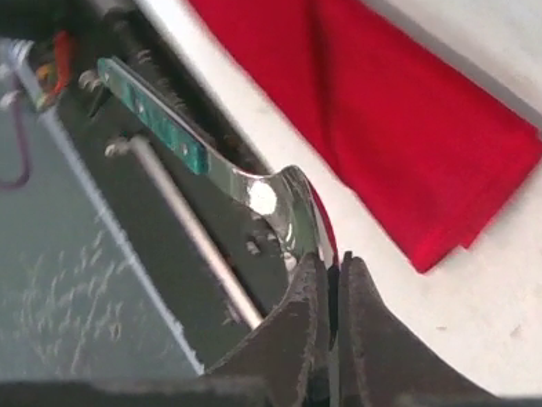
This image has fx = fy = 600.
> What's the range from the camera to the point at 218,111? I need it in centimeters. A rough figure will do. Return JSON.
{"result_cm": 41}
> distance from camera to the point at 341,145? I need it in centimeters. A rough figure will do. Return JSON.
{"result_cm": 31}
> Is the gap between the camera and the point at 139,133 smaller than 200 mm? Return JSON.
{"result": false}
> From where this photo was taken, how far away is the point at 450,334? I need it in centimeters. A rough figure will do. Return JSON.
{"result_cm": 30}
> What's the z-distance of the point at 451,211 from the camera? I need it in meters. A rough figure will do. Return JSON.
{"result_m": 0.27}
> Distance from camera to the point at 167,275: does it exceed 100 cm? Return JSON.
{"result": false}
